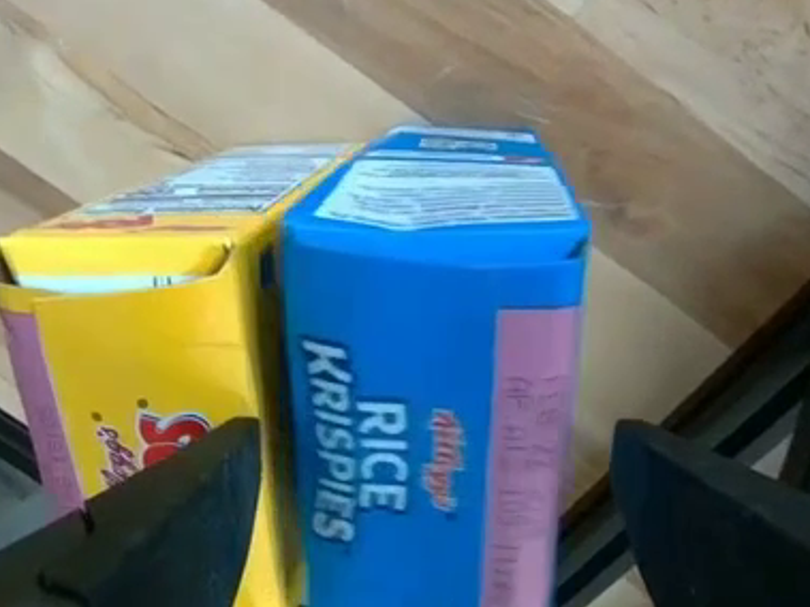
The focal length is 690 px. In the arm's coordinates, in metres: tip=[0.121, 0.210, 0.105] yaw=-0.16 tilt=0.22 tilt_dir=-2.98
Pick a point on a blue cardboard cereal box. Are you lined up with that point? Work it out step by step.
Blue cardboard cereal box: at (434, 242)
Spot straight below the gripper: (430, 450)
Gap right in the picture ~ 0.000 m
Gap up in the picture ~ 0.034 m
Picture right, in the arm's axes = (cos(yaw), sin(yaw)) = (cos(-0.16), sin(-0.16)) = (0.987, -0.159)
Picture up, in the arm's axes = (-sin(yaw), cos(yaw)) = (0.159, 0.987)
Move = gap right * picture right + gap up * picture up = 0.000 * (0.987, -0.159) + 0.034 * (0.159, 0.987) = (0.005, 0.034) m
New position = tip + move = (0.121, 0.210) + (0.005, 0.034) = (0.126, 0.244) m
Distance to move = sqrt(0.005**2 + 0.034**2) = 0.034 m
Lined up (within 0.02 m)? 0.034 >= 0.02, so no
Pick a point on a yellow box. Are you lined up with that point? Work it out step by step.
Yellow box: at (135, 291)
Spot straight below the gripper: (430, 450)
Gap right in the picture ~ -0.044 m
Gap up in the picture ~ 0.025 m
Picture right, in the arm's axes = (cos(yaw), sin(yaw)) = (cos(-0.16), sin(-0.16)) = (0.987, -0.159)
Picture up, in the arm's axes = (-sin(yaw), cos(yaw)) = (0.159, 0.987)
Move = gap right * picture right + gap up * picture up = -0.044 * (0.987, -0.159) + 0.025 * (0.159, 0.987) = (-0.039, 0.032) m
New position = tip + move = (0.121, 0.210) + (-0.039, 0.032) = (0.082, 0.242) m
Distance to move = sqrt((-0.039)**2 + 0.032**2) = 0.050 m
Lined up (within 0.02 m)? 0.050 >= 0.02, so no
